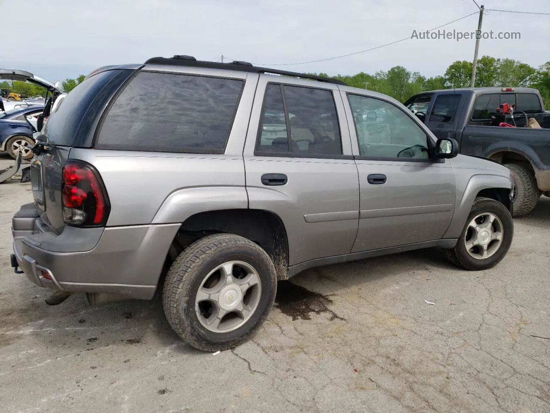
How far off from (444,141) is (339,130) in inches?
40.0

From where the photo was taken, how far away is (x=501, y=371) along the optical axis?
9.02ft

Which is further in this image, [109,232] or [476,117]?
[476,117]

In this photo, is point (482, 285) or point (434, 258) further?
point (434, 258)

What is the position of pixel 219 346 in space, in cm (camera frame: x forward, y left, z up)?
(289, 36, -91)

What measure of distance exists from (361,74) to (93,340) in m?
74.5

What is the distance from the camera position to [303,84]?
336cm

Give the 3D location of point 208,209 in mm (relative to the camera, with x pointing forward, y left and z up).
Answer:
(2719, 406, -17)

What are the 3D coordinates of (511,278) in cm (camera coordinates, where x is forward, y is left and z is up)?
(435, -231, -70)

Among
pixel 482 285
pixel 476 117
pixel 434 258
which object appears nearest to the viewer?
pixel 482 285

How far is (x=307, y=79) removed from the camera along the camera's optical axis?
3510 millimetres

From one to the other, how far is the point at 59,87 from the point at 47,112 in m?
0.61

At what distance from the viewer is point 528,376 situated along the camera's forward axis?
2.71m

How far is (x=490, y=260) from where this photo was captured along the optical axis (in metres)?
4.49

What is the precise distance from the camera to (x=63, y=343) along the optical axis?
2.98m

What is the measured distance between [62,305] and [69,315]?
207mm

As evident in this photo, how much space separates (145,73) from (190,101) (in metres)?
0.31

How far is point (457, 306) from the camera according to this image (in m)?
3.67

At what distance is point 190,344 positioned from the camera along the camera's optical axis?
2.82m

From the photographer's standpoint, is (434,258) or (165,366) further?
(434,258)

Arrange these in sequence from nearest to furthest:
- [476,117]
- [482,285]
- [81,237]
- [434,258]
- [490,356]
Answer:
[81,237], [490,356], [482,285], [434,258], [476,117]

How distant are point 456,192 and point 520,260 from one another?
5.07 ft

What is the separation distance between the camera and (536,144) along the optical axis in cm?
614
